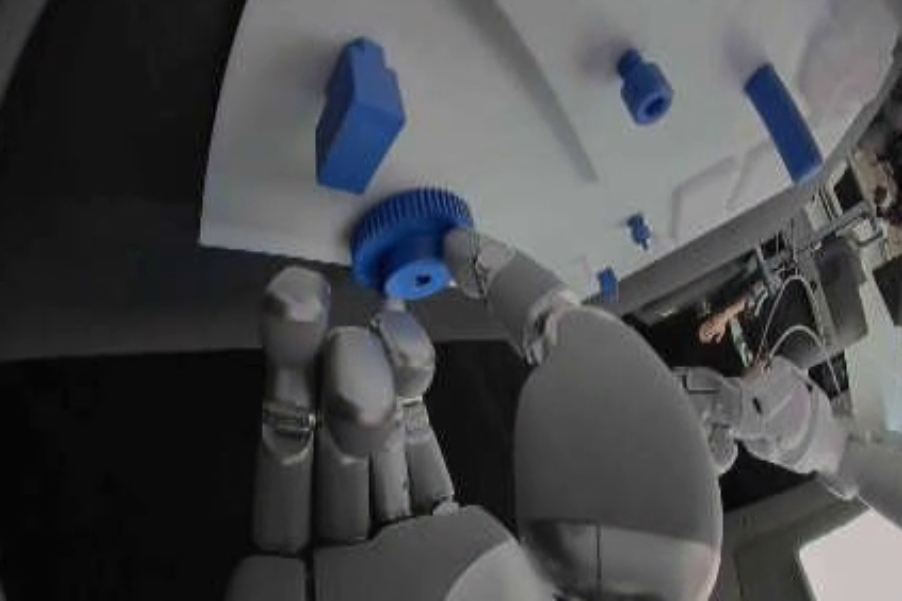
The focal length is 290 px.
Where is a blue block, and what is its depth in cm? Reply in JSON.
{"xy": [361, 116], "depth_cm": 4.7}
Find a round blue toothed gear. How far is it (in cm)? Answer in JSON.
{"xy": [397, 248], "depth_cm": 11.5}
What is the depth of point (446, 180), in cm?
10.9
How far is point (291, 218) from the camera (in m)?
0.097
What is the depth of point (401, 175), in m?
0.100
